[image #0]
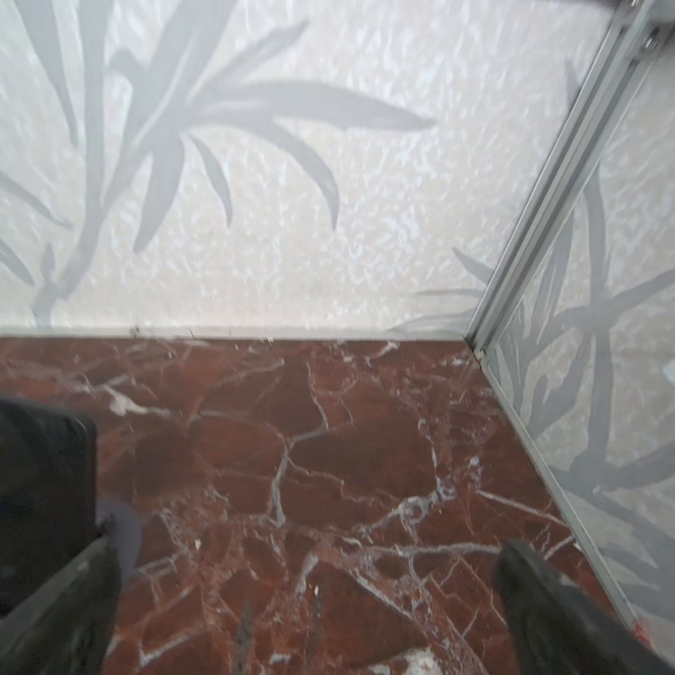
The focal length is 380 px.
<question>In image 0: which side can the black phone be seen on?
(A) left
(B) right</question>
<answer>(A)</answer>
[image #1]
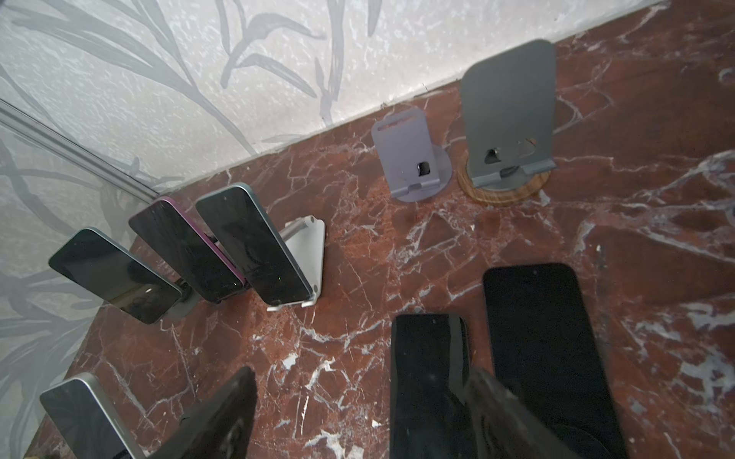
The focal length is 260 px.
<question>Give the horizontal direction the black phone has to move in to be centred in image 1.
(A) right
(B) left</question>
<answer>(A)</answer>
